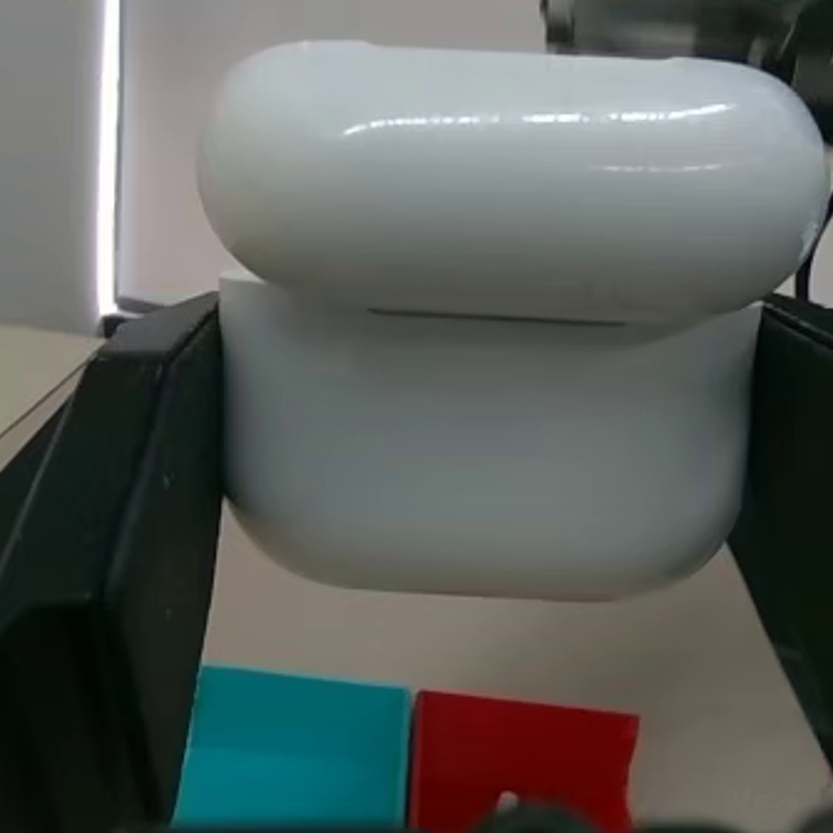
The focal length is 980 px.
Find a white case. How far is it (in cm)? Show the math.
Position in the image: (508, 331)
Endpoints: (489, 595), (520, 54)
Size in the image = √((520 - 489)² + (595 - 54)²) = 542 px
Physical size ≈ 5.0 cm
Depth = focal length · physical size / size in the image = 980 · 5.0 / 542 = 9.0 cm
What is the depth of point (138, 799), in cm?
6.8
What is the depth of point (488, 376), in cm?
8.8
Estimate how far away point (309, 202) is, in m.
0.076
